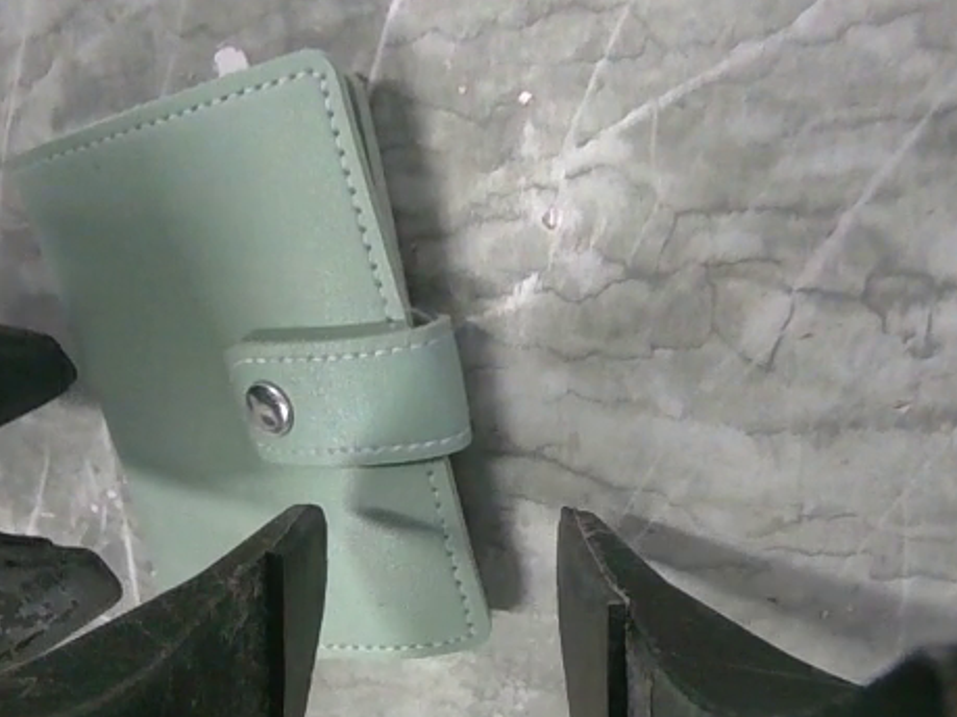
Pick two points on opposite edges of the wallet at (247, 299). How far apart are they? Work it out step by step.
Actual span ≈ 10.5 cm
Edge pixels: (174, 96), (375, 653)
Span in the image = √((375 − 174)² + (653 − 96)²) = 592 px
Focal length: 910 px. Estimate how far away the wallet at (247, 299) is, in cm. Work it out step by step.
Depth = focal length × actual span / span in the image = 910 × 10.5 / 592 = 16.1 cm
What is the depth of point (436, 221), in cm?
15.0
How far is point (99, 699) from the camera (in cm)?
7.1
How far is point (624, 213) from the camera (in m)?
0.136
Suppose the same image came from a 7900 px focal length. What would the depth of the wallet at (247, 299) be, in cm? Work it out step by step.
Depth = focal length × actual span / span in the image = 7900 × 10.5 / 592 = 140.1 cm
